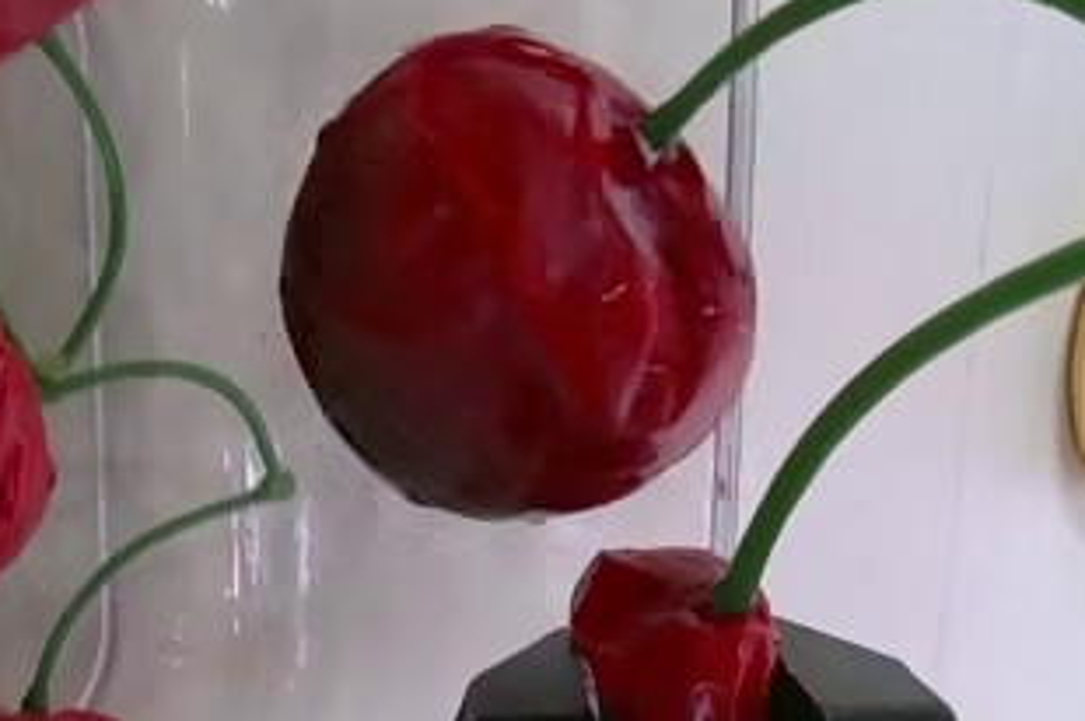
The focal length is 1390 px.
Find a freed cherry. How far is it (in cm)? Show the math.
Location: (519, 292)
Opposite edges: (339, 117), (678, 456)
Size in pixels = √((678 − 339)² + (456 − 117)²) = 479 px
Actual size ≈ 3.0 cm
Distance = focal length × actual size ÷ size in pixels = 1390 × 3.0 ÷ 479 = 8.7 cm
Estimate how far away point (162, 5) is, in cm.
15.6
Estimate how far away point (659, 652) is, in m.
0.086
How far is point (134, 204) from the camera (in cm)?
15.7
